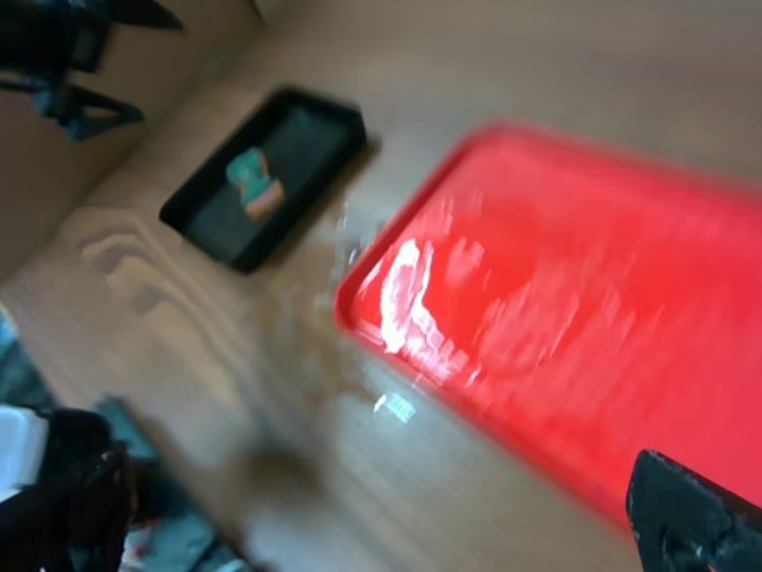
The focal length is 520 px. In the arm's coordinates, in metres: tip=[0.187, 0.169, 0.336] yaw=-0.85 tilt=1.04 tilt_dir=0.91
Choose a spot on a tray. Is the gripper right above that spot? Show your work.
Tray: pixel (624, 332)
Going straight down, the gripper lands: below the picture
Gap right in the picture ≈ 0.109 m
Gap up in the picture ≈ 0.186 m
Picture right, in the arm's axes = (cos(yaw), sin(yaw)) = (cos(-0.85), sin(-0.85)) = (0.660, -0.751)
Picture up, in the arm's axes = (-sin(yaw), cos(yaw)) = (0.751, 0.660)
Move = gap right × picture right + gap up × picture up = 0.109 × (0.660, -0.751) + 0.186 × (0.751, 0.660) = (0.212, 0.041) m
Goal = tip + move = (0.187, 0.169) + (0.212, 0.041) = (0.399, 0.210) m
Distance to move = √(0.212² + 0.041²) = 0.216 m
Lined up (within 0.02 m)? 0.216 ≥ 0.02, so no
